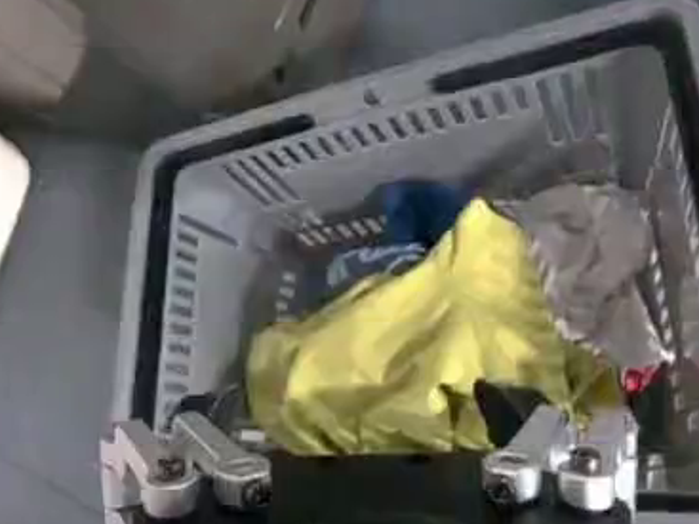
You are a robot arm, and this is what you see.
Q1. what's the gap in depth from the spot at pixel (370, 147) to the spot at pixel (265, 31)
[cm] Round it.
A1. 10 centimeters

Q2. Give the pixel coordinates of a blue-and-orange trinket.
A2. not in the image

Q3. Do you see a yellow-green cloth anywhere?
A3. yes

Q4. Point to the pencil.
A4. not in the image

